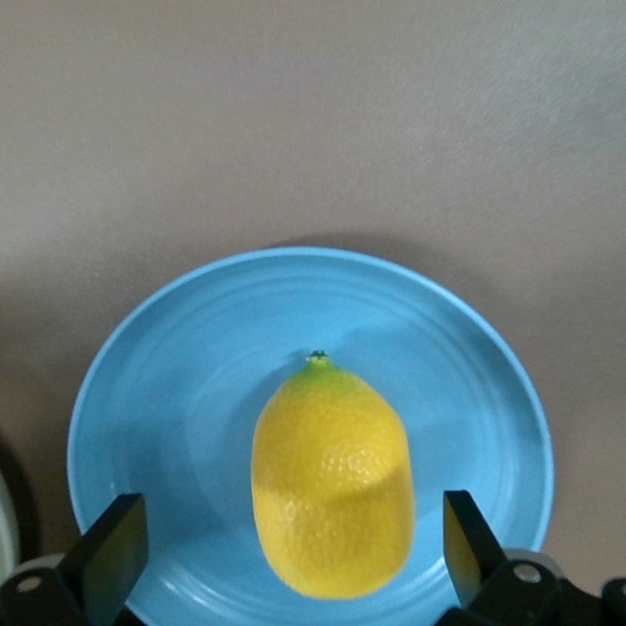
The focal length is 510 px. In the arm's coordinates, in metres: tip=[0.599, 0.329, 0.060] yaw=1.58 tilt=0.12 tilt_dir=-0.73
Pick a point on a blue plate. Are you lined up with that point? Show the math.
Blue plate: pixel (179, 384)
Where the gripper would land: (296, 497)
Error right in the picture ≈ -0.057 m
Error up in the picture ≈ 0.020 m
Picture right, in the arm's axes = (cos(yaw), sin(yaw)) = (cos(1.58), sin(1.58)) = (-0.009, 1.000)
Picture up, in the arm's axes = (-sin(yaw), cos(yaw)) = (-1.000, -0.009)
Move = error right * picture right + error up * picture up = -0.057 * (-0.009, 1.000) + 0.020 * (-1.000, -0.009) = (-0.019, -0.057) m
New position = tip + move = (0.599, 0.329) + (-0.019, -0.057) = (0.580, 0.272) m
Distance to move = sqrt((-0.019)^2 + (-0.057)^2) = 0.060 m
Lined up (within 0.02 m)? 0.060 >= 0.02, so no
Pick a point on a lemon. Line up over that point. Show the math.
Lemon: pixel (330, 462)
Where the gripper would land: (296, 497)
Error right in the picture ≈ 0.011 m
Error up in the picture ≈ 0.010 m
Picture right, in the arm's axes = (cos(yaw), sin(yaw)) = (cos(1.58), sin(1.58)) = (-0.009, 1.000)
Picture up, in the arm's axes = (-sin(yaw), cos(yaw)) = (-1.000, -0.009)
Move = error right * picture right + error up * picture up = 0.011 * (-0.009, 1.000) + 0.010 * (-1.000, -0.009) = (-0.010, 0.011) m
New position = tip + move = (0.599, 0.329) + (-0.010, 0.011) = (0.589, 0.340) m
Distance to move = sqrt((-0.010)^2 + 0.011^2) = 0.015 m
Lined up already (within 0.02 m)? 0.015 < 0.02, so yes
